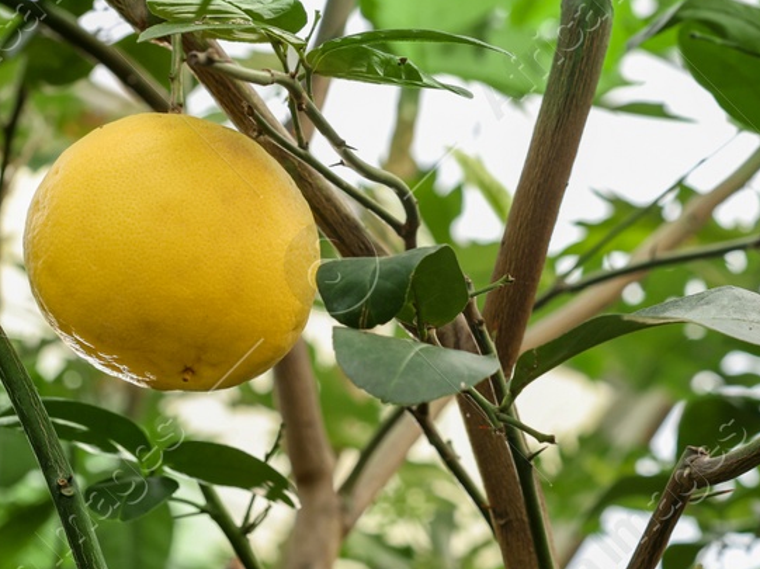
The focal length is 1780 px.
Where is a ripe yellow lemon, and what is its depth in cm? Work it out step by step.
Pixel: (173, 253)
Endpoints: (45, 180), (301, 326)
Size in pixels = √((301 - 45)² + (326 - 180)²) = 295 px
True size ≈ 8.5 cm
Distance = focal length × true size / size in pixels = 1780 × 8.5 / 295 = 51.3 cm
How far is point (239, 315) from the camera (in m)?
0.522
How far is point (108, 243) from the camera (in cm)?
51.1
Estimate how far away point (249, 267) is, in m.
0.518
